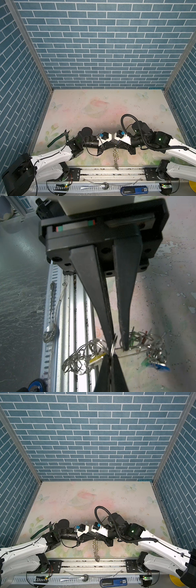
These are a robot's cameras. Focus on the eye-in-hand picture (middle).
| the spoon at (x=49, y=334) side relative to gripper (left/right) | Left. |
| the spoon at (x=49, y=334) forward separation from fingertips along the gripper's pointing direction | 14.8 centimetres. |
